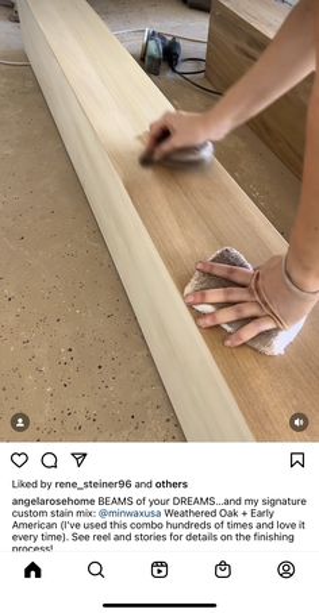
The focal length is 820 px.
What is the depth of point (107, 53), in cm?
209.6
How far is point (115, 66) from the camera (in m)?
2.045
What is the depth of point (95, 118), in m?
1.876
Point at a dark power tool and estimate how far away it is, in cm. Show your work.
Position in the image: (160, 51)
Endpoints: (146, 29), (172, 69)
Span in the image = sqrt((172 - 146)^2 + (69 - 29)^2) = 48 px
Actual span: about 16.0 cm
Depth = focal length * actual span / span in the image = 820 * 16.0 / 48 = 273.3 cm
